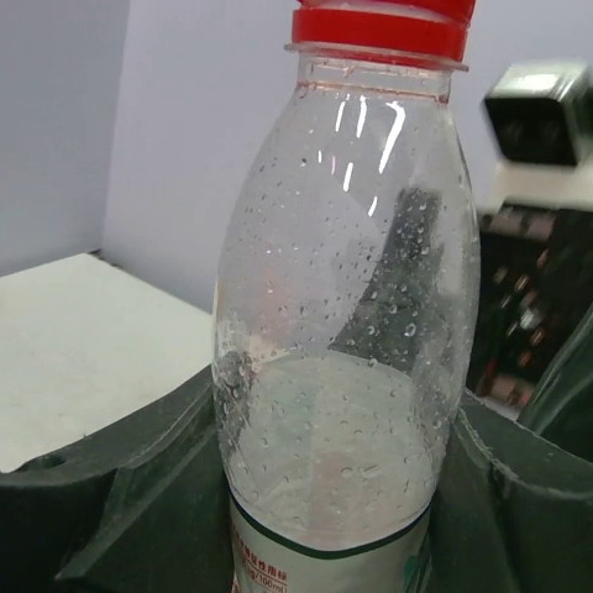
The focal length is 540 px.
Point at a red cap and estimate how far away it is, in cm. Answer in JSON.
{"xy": [413, 40], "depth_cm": 7.5}
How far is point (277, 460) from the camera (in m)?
0.091
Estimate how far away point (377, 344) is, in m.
0.084
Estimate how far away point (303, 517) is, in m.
0.093
